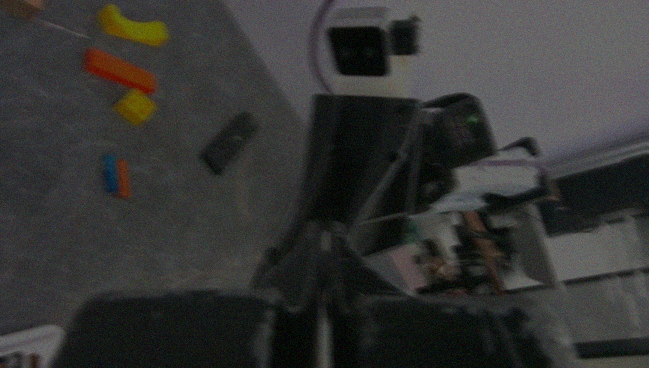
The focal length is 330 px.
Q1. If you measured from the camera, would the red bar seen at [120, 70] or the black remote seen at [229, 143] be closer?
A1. The red bar.

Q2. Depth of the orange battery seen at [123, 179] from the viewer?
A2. 35.9 cm.

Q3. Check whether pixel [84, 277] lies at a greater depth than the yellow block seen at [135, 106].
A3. No.

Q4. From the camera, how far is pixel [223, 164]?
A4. 49.3 cm.

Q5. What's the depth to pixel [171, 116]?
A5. 45.7 cm.

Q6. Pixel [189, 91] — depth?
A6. 50.2 cm.

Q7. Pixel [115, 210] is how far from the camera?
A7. 35.0 cm.

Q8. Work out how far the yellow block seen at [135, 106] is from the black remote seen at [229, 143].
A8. 15.2 cm.

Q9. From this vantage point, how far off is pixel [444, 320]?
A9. 3.2 cm.

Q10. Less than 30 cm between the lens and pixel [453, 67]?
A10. No.

